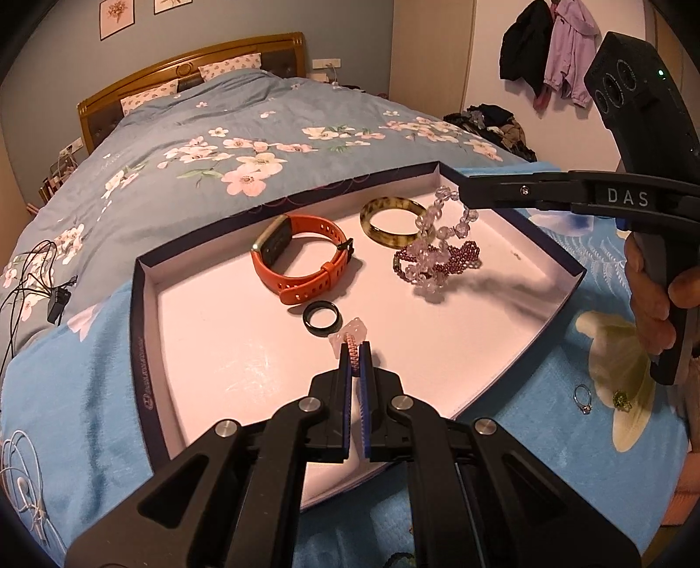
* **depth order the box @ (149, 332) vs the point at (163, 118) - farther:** The point at (163, 118)
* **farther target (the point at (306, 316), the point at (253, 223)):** The point at (253, 223)
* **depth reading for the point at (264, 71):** 131cm
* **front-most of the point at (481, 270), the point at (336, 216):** The point at (481, 270)
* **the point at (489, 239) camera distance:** 22cm
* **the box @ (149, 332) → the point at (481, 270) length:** 24cm
